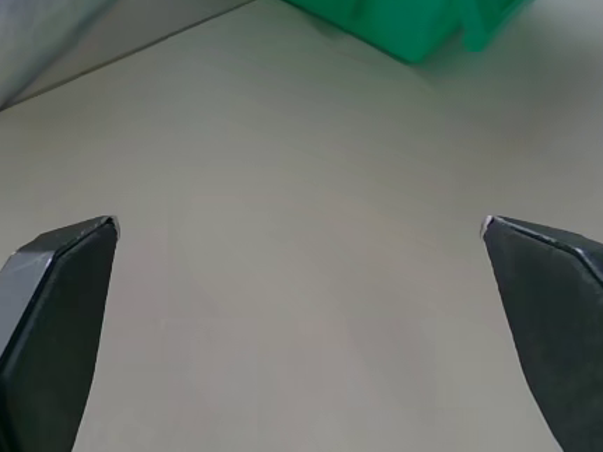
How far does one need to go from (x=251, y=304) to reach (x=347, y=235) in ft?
0.12

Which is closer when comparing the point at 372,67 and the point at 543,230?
the point at 543,230

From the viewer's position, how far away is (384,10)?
0.21m

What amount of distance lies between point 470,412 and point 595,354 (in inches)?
2.56

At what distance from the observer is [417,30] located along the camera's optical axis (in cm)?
20.7

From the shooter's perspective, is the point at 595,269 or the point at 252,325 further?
the point at 252,325

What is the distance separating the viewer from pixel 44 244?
0.260ft

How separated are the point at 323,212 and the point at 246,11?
11.0cm

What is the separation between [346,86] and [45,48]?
0.361ft

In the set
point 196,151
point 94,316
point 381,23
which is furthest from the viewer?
point 381,23

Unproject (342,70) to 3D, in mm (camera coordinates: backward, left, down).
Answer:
(-214, -16, -60)

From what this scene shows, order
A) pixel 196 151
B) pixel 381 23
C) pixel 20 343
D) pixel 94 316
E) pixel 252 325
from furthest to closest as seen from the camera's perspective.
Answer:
pixel 381 23 → pixel 196 151 → pixel 252 325 → pixel 94 316 → pixel 20 343

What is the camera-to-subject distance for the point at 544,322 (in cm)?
8.6

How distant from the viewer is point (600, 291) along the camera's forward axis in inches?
2.92

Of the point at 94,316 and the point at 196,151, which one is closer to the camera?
the point at 94,316

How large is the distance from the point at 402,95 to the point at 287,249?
85mm

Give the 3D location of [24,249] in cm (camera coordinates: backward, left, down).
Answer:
(-7.6, 4.0, 0.3)

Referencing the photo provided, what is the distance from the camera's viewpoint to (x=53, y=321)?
0.07 m

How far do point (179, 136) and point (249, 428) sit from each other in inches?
3.88

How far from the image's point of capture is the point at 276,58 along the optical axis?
0.21m

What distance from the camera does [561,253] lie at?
0.08m

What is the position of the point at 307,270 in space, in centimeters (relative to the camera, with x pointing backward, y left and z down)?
(-15.6, -0.1, 1.2)

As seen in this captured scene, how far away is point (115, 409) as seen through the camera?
0.12 metres
